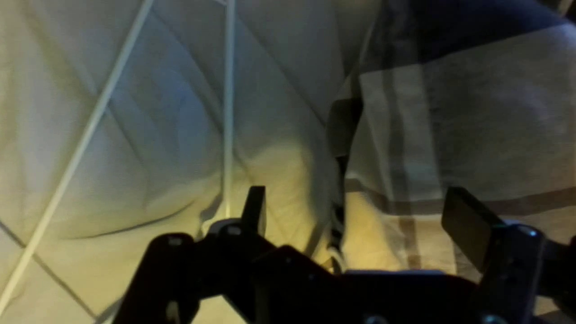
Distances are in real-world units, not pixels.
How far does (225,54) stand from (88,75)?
10.0 centimetres

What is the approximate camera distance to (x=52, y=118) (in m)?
0.242

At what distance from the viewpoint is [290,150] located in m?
0.266

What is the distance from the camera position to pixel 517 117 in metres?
0.150

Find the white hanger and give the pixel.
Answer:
[229,90]

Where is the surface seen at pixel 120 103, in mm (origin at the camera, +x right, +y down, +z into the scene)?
(-126, -44, 246)

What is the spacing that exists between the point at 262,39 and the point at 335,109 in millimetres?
79

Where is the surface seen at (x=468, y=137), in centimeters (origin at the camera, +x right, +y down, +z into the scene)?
(8.5, -1.2, 15.7)

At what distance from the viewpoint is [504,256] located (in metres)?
0.093

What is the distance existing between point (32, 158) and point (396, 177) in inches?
10.11

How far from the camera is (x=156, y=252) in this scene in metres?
0.102

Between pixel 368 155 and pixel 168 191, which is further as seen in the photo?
pixel 168 191

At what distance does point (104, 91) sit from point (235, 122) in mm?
98

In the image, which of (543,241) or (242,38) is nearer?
(543,241)

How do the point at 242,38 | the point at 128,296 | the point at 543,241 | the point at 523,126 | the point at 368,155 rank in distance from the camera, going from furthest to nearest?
the point at 242,38 → the point at 368,155 → the point at 523,126 → the point at 543,241 → the point at 128,296

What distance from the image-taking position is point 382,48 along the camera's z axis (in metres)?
0.169

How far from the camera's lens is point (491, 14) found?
0.143m

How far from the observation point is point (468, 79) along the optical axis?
0.149 m
